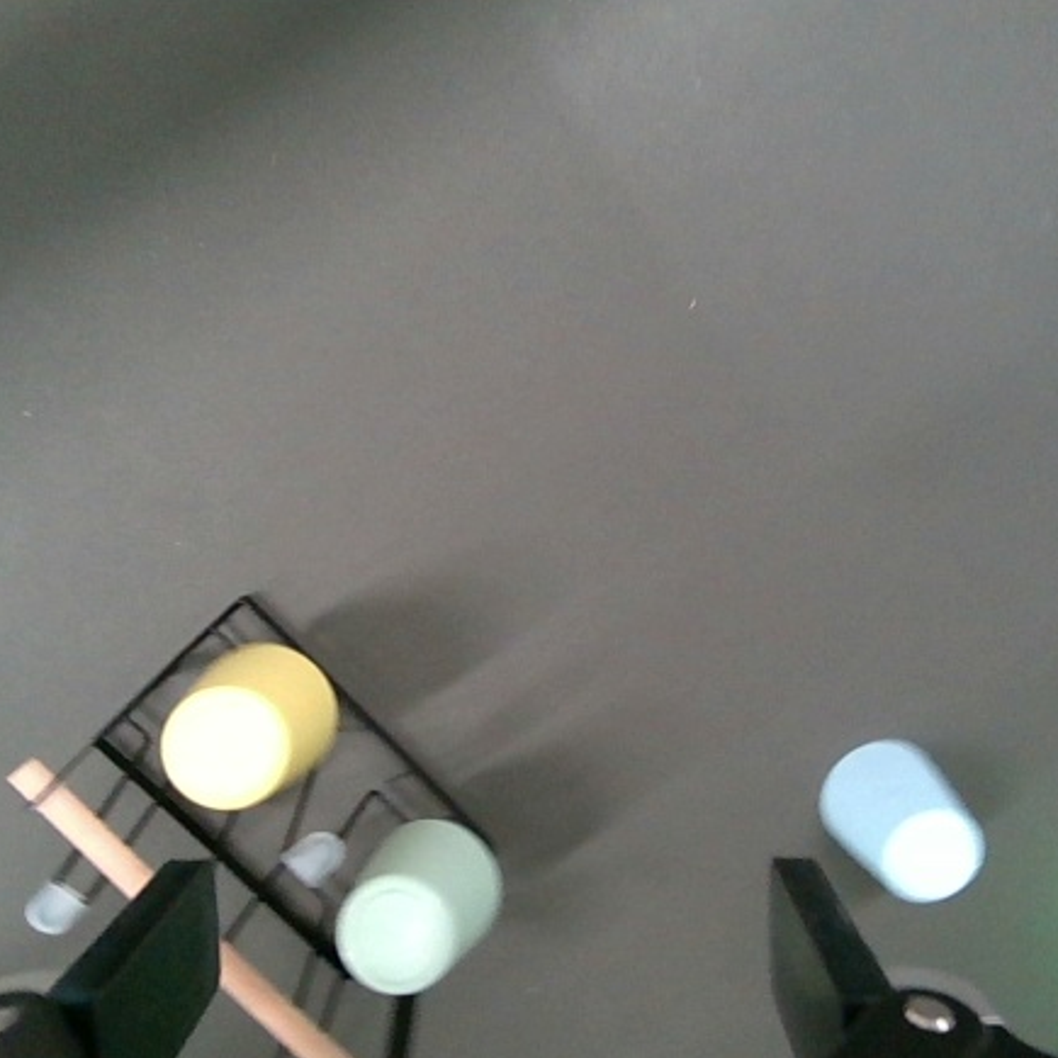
direction to move the yellow cup at x=251, y=726 to reach the mint cup at x=424, y=898, left or right: right
The yellow cup at x=251, y=726 is the target; the vertical direction the mint cup at x=424, y=898 needs to travel in the image is up.
